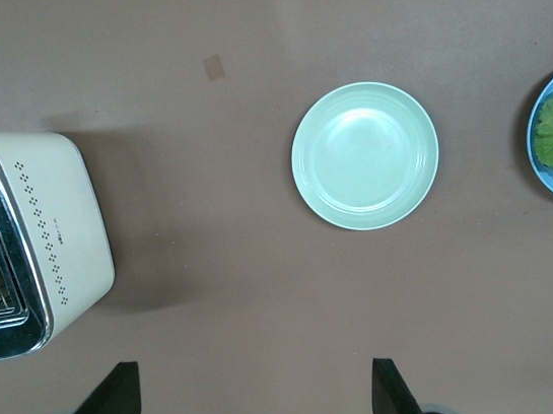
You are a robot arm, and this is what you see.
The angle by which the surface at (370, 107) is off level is 10°.
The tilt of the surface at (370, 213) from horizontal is 13°.
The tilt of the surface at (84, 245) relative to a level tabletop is 90°.
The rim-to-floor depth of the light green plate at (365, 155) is 1.2 centimeters.
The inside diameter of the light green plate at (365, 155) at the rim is 18.4 centimeters.
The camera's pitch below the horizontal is 80°.
